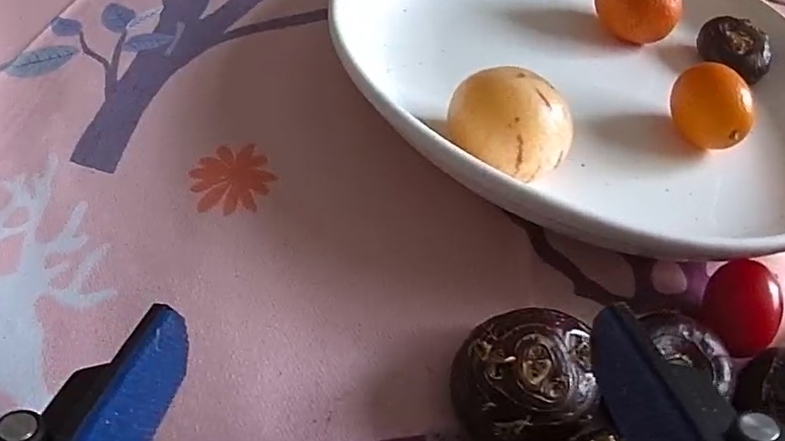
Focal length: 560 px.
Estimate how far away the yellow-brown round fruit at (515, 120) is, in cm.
18.7
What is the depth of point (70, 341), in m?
0.149
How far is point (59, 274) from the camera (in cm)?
16.5
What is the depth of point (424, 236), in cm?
18.6
